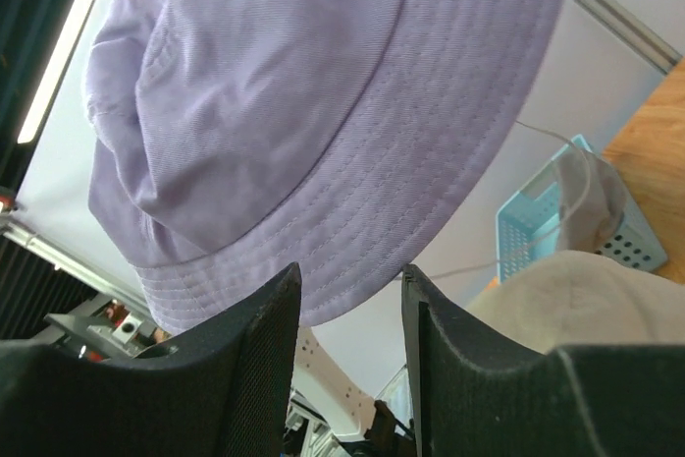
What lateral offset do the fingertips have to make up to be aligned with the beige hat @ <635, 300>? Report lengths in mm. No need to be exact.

Right: 132 mm

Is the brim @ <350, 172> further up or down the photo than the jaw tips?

Up

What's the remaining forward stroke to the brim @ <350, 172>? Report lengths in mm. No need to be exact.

Roughly 36 mm

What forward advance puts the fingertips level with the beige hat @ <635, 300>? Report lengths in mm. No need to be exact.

Roughly 18 mm

